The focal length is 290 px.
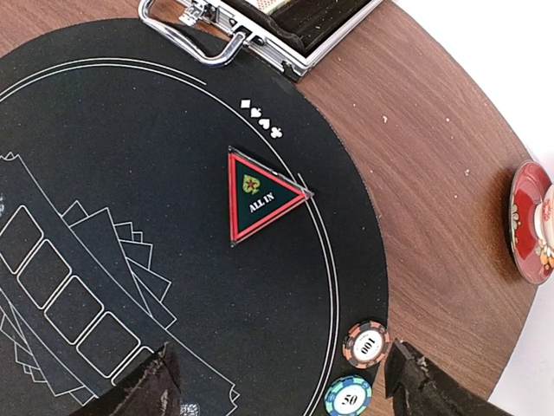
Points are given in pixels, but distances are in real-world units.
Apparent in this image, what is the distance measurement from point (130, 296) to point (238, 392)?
0.345ft

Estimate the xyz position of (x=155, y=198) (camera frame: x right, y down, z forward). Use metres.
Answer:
(-0.087, -0.005, 0.191)

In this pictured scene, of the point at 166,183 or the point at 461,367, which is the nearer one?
the point at 166,183

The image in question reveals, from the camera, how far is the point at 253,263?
202mm

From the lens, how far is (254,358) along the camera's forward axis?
0.635ft

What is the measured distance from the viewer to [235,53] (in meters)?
0.200

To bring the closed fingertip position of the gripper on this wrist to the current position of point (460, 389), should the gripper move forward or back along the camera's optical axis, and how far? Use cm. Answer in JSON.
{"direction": "back", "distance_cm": 3.6}

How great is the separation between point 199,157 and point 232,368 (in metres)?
0.154

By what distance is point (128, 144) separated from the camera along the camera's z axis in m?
0.190

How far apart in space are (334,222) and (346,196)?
2.3 centimetres

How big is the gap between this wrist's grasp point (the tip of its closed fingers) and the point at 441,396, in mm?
54

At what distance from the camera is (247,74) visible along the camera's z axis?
0.716ft

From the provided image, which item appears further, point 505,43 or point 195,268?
point 505,43

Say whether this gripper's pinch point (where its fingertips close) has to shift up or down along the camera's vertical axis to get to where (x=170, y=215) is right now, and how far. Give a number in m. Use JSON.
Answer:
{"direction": "up", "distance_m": 0.048}

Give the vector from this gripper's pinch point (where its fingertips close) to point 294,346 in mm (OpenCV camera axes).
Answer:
(8, 50, 109)

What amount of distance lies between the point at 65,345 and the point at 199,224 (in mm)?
143

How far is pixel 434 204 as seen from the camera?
0.821ft

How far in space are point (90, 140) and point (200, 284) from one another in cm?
13.4

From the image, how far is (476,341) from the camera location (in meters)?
0.249

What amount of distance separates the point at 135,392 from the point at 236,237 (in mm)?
142

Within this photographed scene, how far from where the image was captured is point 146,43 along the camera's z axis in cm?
20.1

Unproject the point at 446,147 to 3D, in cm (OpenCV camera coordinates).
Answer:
(16.8, -5.8, 26.3)

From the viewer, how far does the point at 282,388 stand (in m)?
0.195

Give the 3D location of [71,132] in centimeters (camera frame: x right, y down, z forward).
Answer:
(-16.0, -5.6, 18.0)

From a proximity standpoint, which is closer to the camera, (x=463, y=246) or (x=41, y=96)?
(x=41, y=96)
